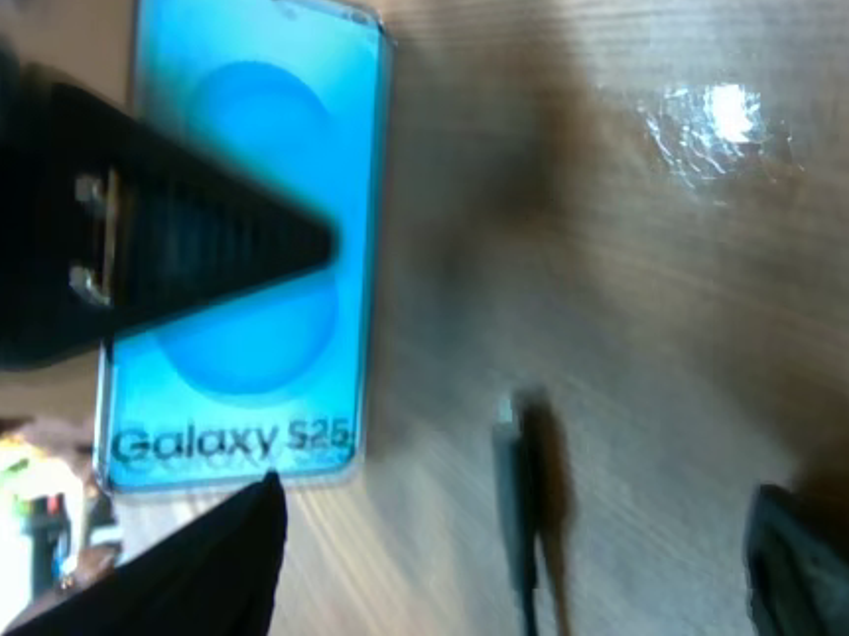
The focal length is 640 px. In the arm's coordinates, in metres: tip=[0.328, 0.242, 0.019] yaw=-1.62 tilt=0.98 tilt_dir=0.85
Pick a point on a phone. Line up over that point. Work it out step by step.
Phone: pixel (233, 390)
Spot straight below the gripper: (659, 484)
Error right in the image ≈ -0.112 m
Error up in the image ≈ 0.013 m
Image right, in the arm's axes = (cos(yaw), sin(yaw)) = (cos(-1.62), sin(-1.62)) = (-0.049, -0.999)
Image up, in the arm's axes = (-sin(yaw), cos(yaw)) = (0.999, -0.049)
Move = error right × image right + error up × image up = -0.112 × (-0.049, -0.999) + 0.013 × (0.999, -0.049) = (0.018, 0.111) m
New position = tip + move = (0.328, 0.242) + (0.018, 0.111) = (0.346, 0.353) m
Length of the move = √(0.018² + 0.111²) = 0.112 m
Lined up to begin with (within 0.02 m)? 0.112 ≥ 0.02, so no
